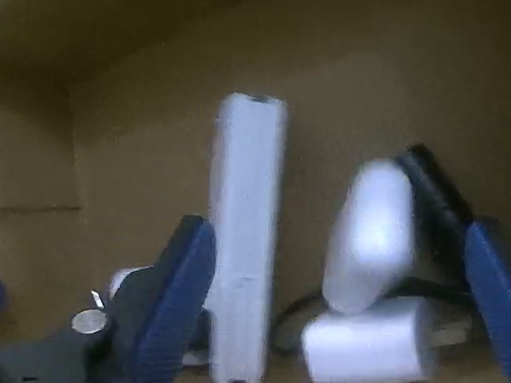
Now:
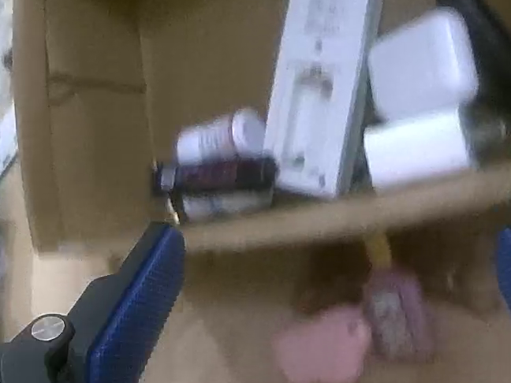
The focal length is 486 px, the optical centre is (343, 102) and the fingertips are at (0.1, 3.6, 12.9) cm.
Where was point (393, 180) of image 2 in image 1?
out of view
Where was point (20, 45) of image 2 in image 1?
out of view
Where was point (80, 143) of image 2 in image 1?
[9, 280]
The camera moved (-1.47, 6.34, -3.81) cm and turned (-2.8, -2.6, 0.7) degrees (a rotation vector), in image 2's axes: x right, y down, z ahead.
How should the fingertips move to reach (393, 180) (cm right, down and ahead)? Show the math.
In image 1: out of view, so can't triangulate
Estimated depth ≈ 19.9 cm
Right of the camera = (x − centre x) × depth ÷ focal length = (393 − 343) × 19.9 ÷ 486 = 2.0 cm
Down from the camera = (y − centre y) × depth ÷ focal length = (180 − 102) × 19.9 ÷ 486 = 3.2 cm
Offset = (right, down, depth) − fingertips = (2.0, 3.2, 19.9) − (0.1, 3.6, 12.9) = (1.9, -0.4, 7.0) cm
Between the fingers? no
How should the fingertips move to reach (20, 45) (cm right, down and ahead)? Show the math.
In image 1: out of view, so can't triangulate
Estimated depth ≈ 22.8 cm
Right of the camera ≈ -18.2 cm
Down from the camera ≈ -3.2 cm
Offset = (right, down, depth) − fingertips = (-18.2, -3.2, 22.8) − (0.1, 3.6, 12.9) = (-18.3, -6.8, 9.9) cm
Between the fingers? no
